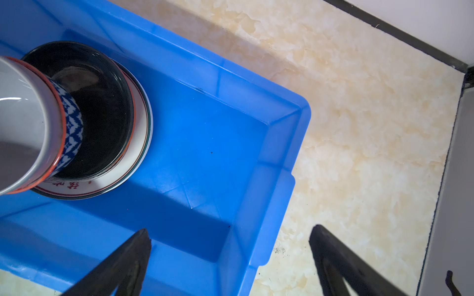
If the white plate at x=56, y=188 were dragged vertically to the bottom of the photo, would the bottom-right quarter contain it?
no
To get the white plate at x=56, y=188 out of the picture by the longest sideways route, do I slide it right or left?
right
